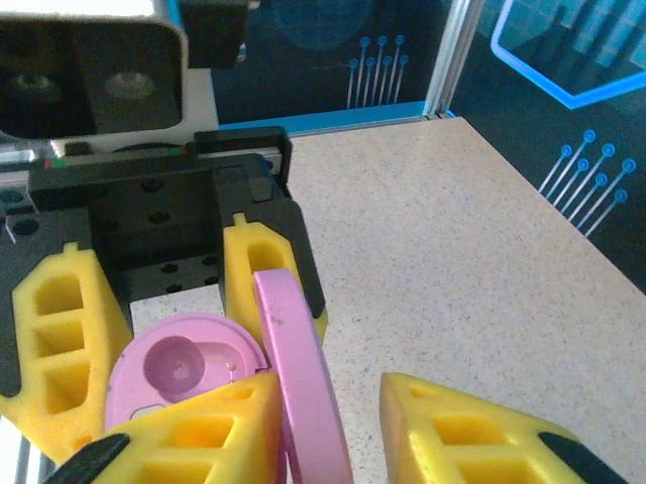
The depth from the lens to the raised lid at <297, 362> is 0.071 m.
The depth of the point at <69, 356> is 0.097 m.
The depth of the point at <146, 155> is 0.125 m.
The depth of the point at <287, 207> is 0.127 m.
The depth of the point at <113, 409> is 0.092 m.
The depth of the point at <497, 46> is 0.717 m.
